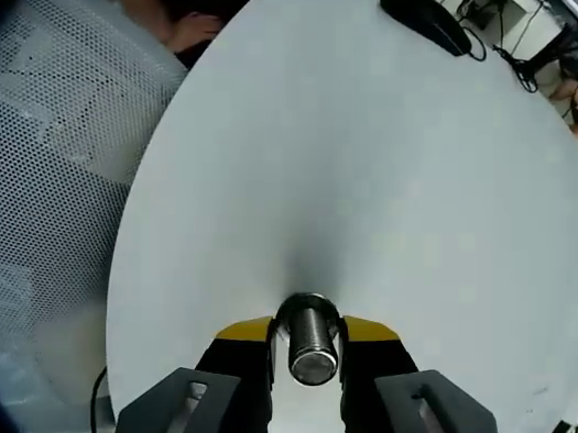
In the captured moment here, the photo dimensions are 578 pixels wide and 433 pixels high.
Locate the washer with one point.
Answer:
[306, 307]

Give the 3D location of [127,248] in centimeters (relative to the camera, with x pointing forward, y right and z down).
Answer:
(14.8, -12.6, 2.5)

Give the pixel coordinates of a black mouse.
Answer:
(429,13)

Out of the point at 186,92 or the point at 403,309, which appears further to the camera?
the point at 186,92

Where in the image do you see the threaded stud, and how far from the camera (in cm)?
(313, 353), 7.7 cm

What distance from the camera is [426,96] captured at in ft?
0.501

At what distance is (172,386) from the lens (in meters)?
0.051

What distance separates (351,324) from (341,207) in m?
0.076

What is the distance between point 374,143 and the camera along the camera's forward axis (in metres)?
0.150

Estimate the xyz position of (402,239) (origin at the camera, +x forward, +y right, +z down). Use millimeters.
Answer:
(143, 76, 15)

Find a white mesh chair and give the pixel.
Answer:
(29, 171)

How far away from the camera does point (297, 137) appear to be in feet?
0.497

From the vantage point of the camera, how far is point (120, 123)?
0.483 feet

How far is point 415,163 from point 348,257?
8.4 cm

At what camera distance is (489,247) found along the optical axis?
140 mm

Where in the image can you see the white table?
(370, 171)

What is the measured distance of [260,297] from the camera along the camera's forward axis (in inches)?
5.59

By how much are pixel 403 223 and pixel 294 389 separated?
5.60 inches

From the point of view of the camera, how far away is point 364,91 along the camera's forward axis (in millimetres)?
154

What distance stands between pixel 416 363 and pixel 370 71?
0.237 m
